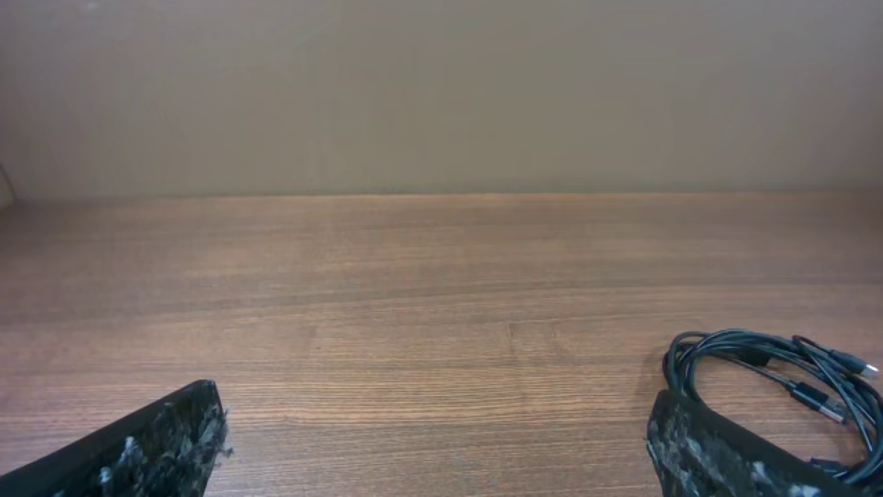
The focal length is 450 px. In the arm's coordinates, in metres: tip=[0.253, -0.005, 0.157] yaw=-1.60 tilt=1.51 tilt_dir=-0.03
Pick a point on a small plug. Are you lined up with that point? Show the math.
Small plug: pixel (807, 394)
Going straight down, the gripper lands: below the image
Error right in the image ≈ 0.256 m
Error up in the image ≈ 0.153 m
Image right, in the arm's axes = (cos(yaw), sin(yaw)) = (cos(-1.60), sin(-1.60)) = (-0.029, -1.000)
Image up, in the arm's axes = (-sin(yaw), cos(yaw)) = (1.000, -0.029)
Move = error right × image right + error up × image up = 0.256 × (-0.029, -1.000) + 0.153 × (1.000, -0.029) = (0.146, -0.260) m
New position = tip + move = (0.253, -0.005) + (0.146, -0.260) = (0.399, -0.265) m
Length of the move = √(0.146² + (-0.260)²) = 0.298 m
Lined up (within 0.02 m)? 0.298 ≥ 0.02, so no
